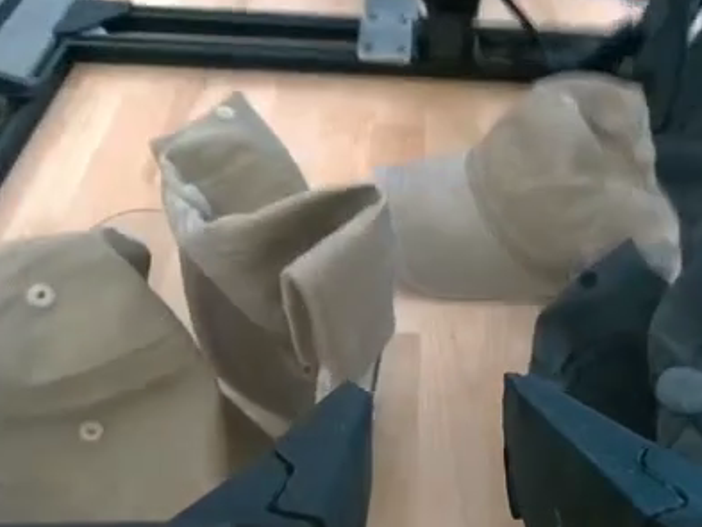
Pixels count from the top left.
What's the additional depth of pixel x=459, y=472 compared with pixel x=658, y=465 in centimetres?
=> 27.5 cm
distance camera pixel x=576, y=497
(Unit: centimetres)
=> 7.2 cm
Can you tell me which is farther away, pixel x=45, y=154 or pixel x=50, y=334?
=> pixel x=45, y=154
Could you work out the distance between pixel x=50, y=334 and pixel x=209, y=2 in centimetres?
=> 54.4 cm
